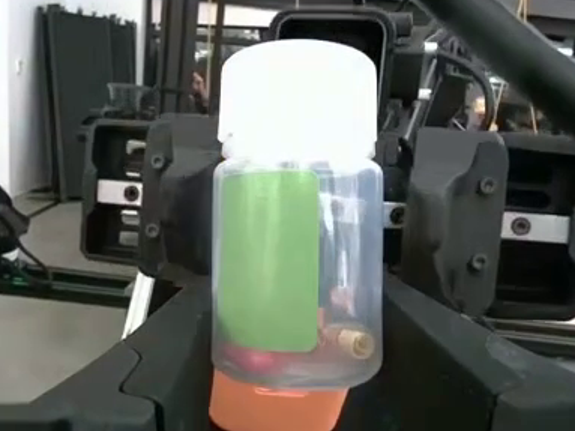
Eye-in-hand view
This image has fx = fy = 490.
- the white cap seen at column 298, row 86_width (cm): 3.1
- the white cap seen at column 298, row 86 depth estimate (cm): 9.0
